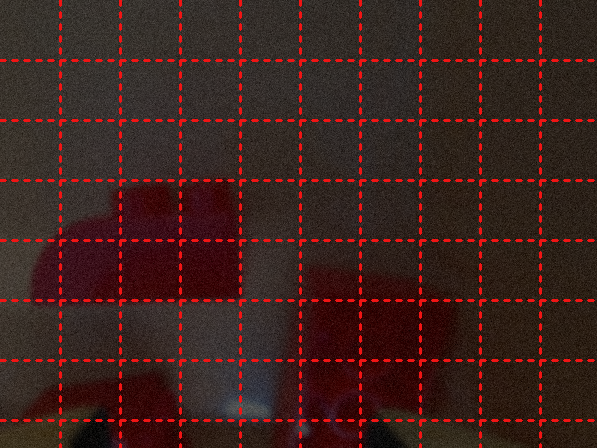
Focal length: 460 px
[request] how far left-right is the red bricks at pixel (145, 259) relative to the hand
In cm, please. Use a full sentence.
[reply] For the fingers to line up with the red bricks at pixel (145, 259), the hand should shift 2.0 cm to the left.
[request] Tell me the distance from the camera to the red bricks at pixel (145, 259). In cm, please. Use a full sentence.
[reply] The red bricks at pixel (145, 259) have a depth from the camera of 9.9 cm.
